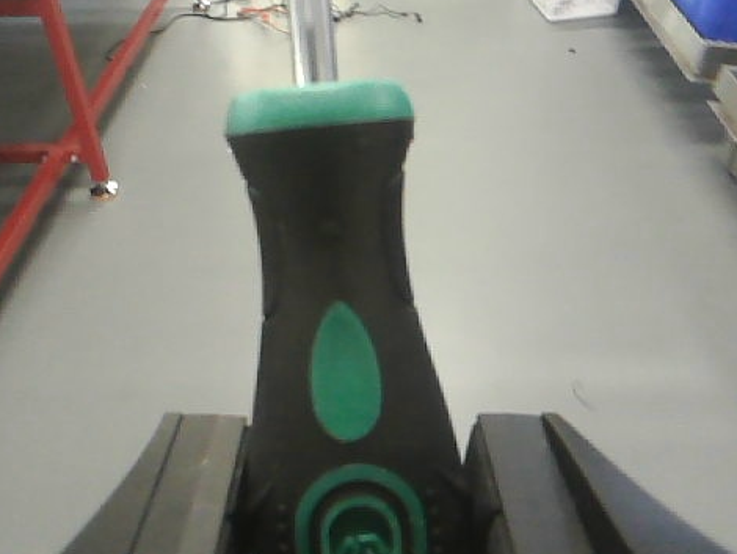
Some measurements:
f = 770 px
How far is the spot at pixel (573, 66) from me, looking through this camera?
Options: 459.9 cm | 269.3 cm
269.3 cm
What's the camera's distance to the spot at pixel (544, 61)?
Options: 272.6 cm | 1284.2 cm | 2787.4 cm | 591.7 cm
272.6 cm
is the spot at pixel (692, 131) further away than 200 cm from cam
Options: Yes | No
Yes
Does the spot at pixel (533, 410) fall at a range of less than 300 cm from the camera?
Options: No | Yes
Yes
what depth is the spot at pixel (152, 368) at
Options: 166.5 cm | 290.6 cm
166.5 cm
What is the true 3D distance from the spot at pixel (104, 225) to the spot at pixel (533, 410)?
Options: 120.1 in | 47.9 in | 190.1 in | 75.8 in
47.9 in
